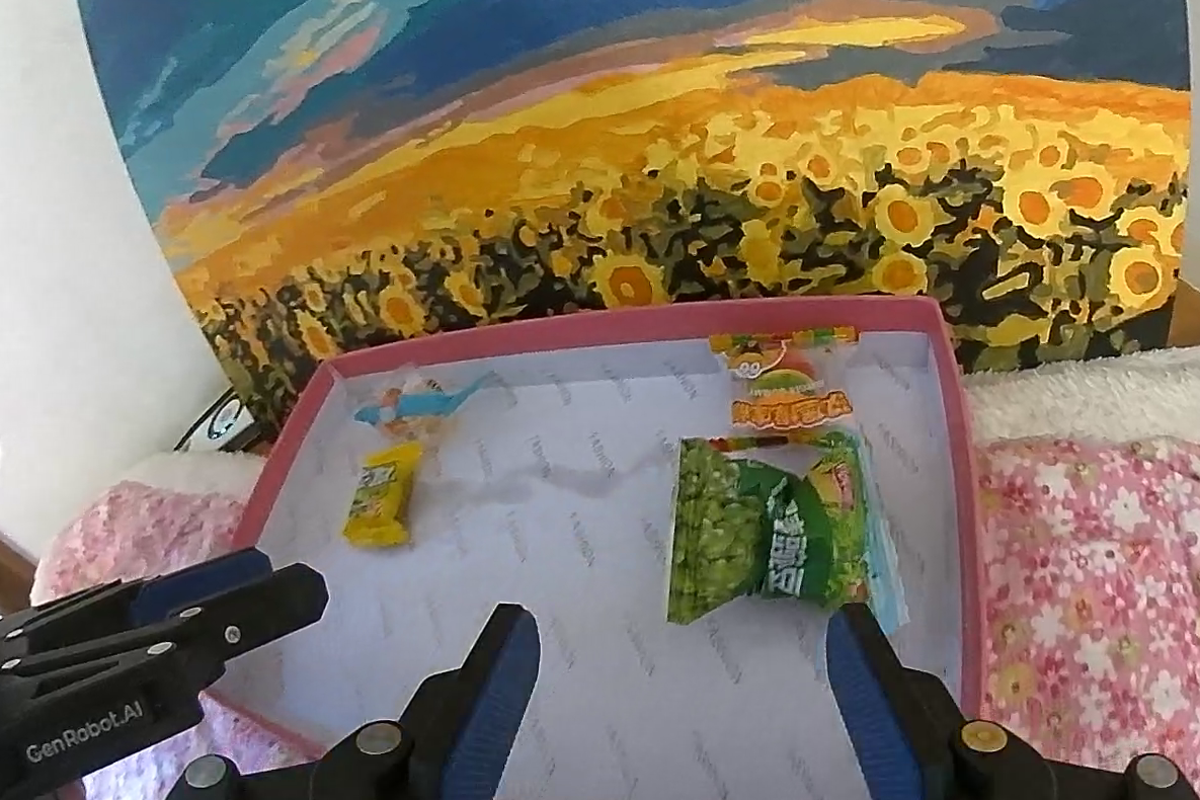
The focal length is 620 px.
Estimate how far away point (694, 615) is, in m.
0.165
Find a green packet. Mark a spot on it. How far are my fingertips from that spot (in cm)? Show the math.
Where the fingertips would meet: at (691, 625), depth ≈ 12.9 cm
Green packet: at (754, 527), depth ≈ 16.6 cm
Ahead = object depth - fingertip depth = 16.6 - 12.9 = 3.7 cm
Right of the fingertips ≈ 1.7 cm
Down from the fingertips ≈ -1.7 cm
Distance = √(ahead² + right² + down²) = √(3.7² + 1.7² + (-1.7)²) = 4.4 cm
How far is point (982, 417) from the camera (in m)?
0.197
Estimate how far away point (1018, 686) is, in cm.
15.0
